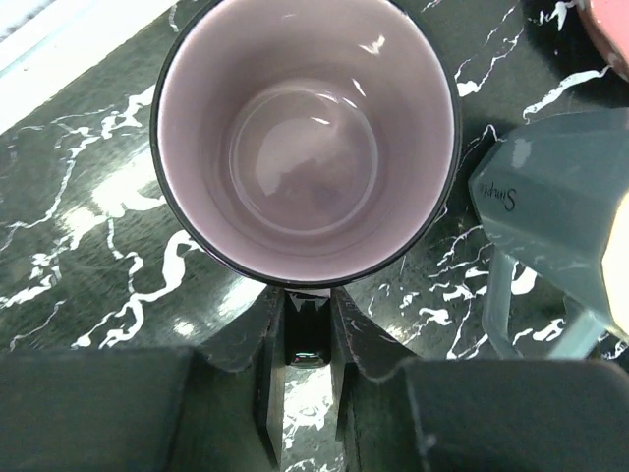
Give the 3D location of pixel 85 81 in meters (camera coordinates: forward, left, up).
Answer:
(0.187, 0.114, 0.078)

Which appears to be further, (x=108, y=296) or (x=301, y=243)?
(x=108, y=296)

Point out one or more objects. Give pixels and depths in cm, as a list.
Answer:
- grey-blue mug [550,216]: 14.3 cm
- marble tabletop [79,247]: 20.8 cm

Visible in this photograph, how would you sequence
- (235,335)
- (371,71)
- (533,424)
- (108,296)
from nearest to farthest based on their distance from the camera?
(533,424)
(235,335)
(371,71)
(108,296)

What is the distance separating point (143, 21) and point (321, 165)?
12.2 centimetres

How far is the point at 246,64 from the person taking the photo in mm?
118

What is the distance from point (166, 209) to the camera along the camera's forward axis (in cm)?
20.8

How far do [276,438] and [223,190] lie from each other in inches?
3.07

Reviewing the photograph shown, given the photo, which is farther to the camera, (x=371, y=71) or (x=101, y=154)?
(x=101, y=154)

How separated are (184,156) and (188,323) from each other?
0.14 meters

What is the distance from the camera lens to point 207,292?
0.737 ft

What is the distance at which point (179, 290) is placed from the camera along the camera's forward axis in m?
0.22

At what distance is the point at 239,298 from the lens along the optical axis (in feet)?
0.75

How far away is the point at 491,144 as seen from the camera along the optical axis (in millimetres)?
219

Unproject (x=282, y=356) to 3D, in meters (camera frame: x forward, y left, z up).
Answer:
(0.111, 0.010, -0.034)

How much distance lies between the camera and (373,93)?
0.13m

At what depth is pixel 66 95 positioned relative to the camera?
0.615ft

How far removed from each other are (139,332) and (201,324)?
37 mm
